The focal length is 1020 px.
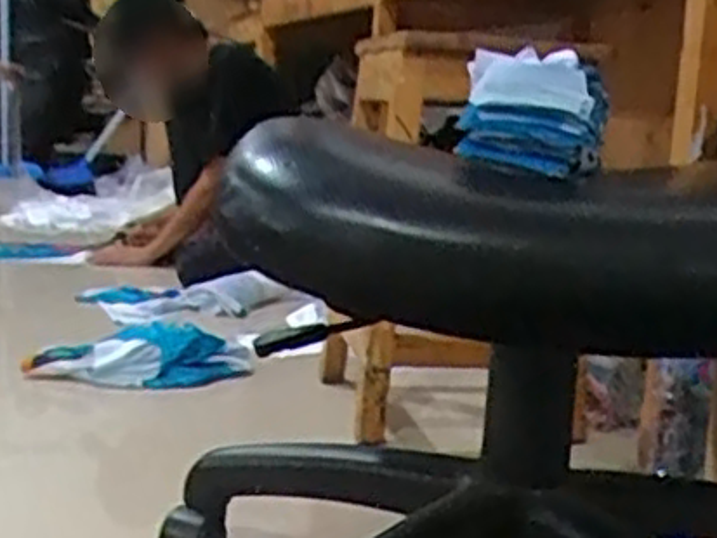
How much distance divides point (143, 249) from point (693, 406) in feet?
5.535

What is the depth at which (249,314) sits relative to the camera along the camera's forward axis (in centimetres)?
206.6

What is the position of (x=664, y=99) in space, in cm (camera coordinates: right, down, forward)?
(62.2, -34.5, 209.7)

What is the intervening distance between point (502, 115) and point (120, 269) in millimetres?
2019

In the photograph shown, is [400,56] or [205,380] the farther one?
[205,380]

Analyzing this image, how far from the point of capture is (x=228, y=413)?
159.5cm

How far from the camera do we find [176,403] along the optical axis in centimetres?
154.6

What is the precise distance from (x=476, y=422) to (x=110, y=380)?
0.547m

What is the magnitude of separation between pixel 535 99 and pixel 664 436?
0.572 meters

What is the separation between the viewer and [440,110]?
4.291 feet

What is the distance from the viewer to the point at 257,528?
3.283 feet

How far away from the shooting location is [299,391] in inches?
62.31

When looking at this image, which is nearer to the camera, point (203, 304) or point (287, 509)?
point (287, 509)

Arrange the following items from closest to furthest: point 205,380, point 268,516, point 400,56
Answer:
1. point 268,516
2. point 400,56
3. point 205,380

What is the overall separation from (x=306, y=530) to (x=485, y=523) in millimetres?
317

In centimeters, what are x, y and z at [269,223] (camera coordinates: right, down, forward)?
(-5.0, -2.6, 57.6)

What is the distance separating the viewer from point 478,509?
2.514 feet

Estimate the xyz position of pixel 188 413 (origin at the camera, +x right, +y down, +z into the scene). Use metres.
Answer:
(-0.264, 0.225, 1.569)

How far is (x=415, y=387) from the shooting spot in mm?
1543

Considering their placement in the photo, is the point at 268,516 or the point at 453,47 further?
the point at 453,47

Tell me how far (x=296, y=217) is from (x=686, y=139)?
72.1cm

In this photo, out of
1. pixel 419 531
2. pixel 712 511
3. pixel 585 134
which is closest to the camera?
pixel 585 134

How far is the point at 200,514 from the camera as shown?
3.066 ft
